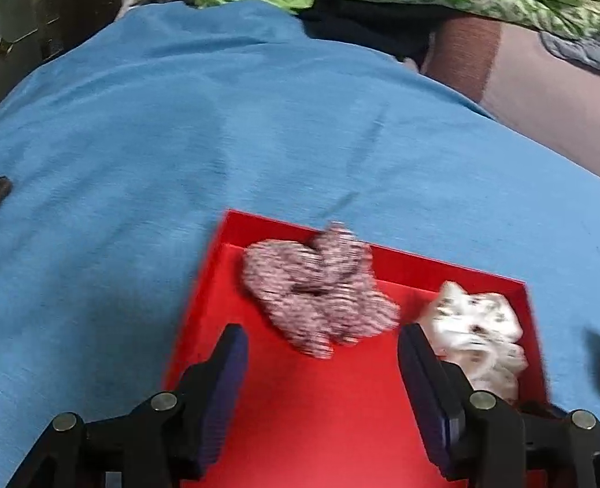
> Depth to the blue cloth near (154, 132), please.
around 12.1 inches
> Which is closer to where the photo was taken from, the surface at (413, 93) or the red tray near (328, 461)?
the red tray near (328, 461)
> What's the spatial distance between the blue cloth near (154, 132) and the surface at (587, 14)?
around 27.2 inches
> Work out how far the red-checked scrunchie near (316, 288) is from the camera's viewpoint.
around 8.0 inches
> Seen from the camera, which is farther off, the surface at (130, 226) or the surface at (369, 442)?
the surface at (130, 226)
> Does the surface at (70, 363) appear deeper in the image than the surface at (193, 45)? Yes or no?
no
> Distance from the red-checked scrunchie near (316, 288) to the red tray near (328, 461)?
around 3.9 inches
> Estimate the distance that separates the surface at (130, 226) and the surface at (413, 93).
around 16.8 inches
